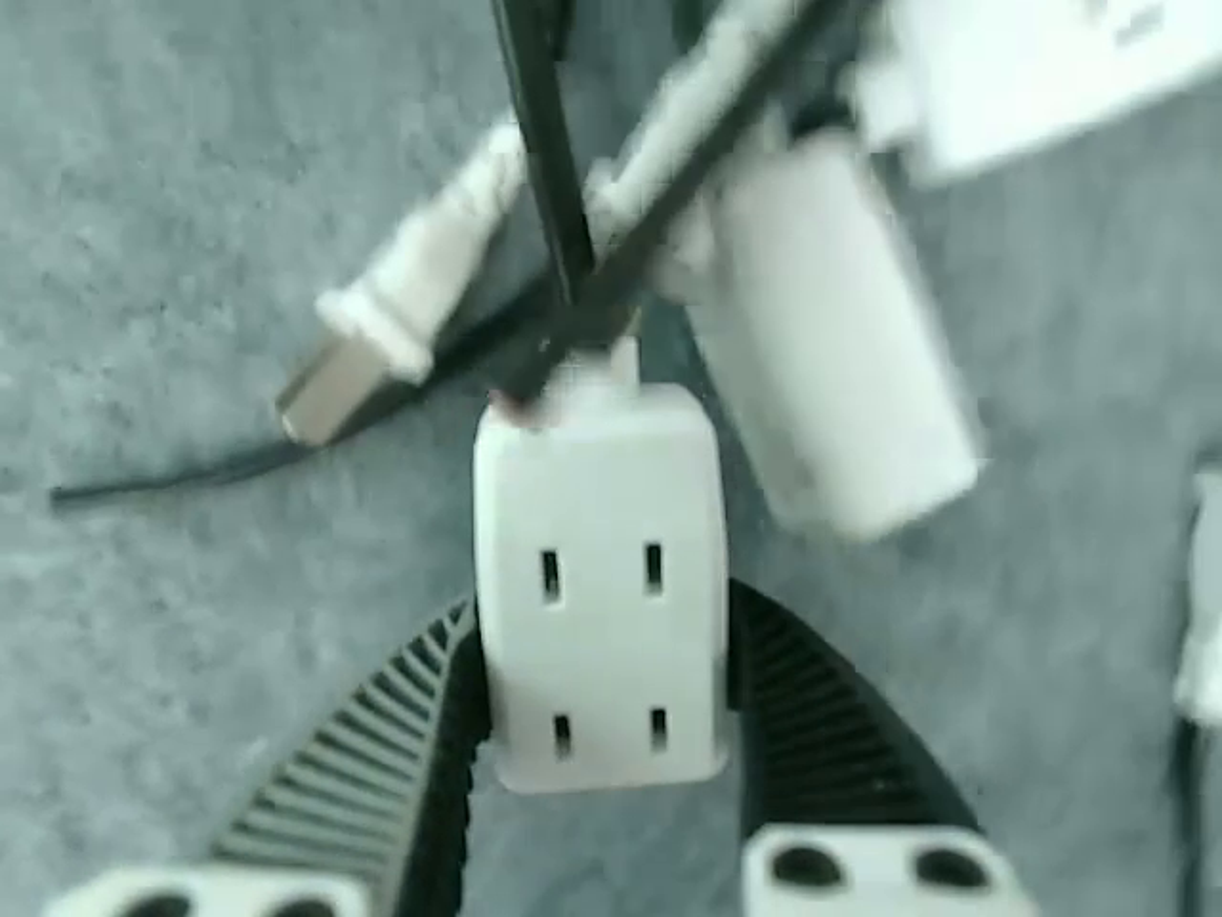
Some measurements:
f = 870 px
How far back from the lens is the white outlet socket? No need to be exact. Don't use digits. ten centimetres
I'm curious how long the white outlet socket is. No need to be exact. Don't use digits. five centimetres
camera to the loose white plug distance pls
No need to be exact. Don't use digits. ten centimetres
